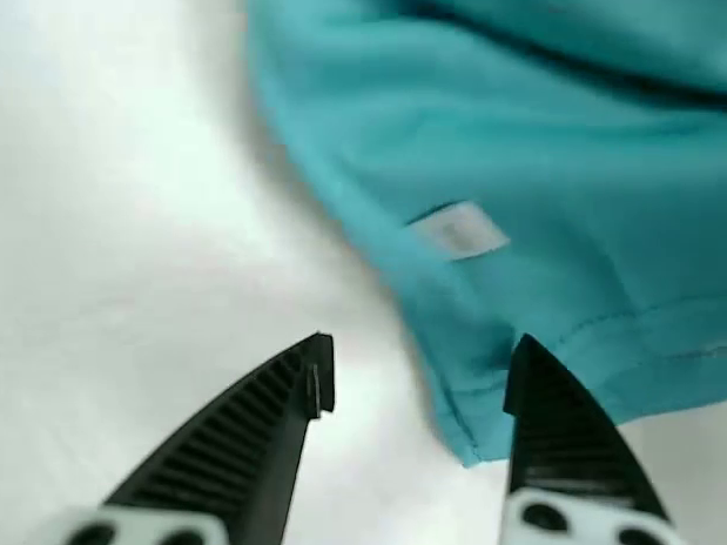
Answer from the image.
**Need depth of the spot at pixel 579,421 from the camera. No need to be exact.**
Looks like 96 millimeters.

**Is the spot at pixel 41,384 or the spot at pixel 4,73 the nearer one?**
The spot at pixel 4,73 is nearer the lens.

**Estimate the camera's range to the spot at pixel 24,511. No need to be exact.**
161 millimeters from the camera.

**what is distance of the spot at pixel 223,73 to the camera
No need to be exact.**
About 128 millimeters.

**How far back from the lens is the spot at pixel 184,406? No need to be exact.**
The camera is 150 millimeters from the spot at pixel 184,406.

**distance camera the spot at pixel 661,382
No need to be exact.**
Depth: 142 millimeters.

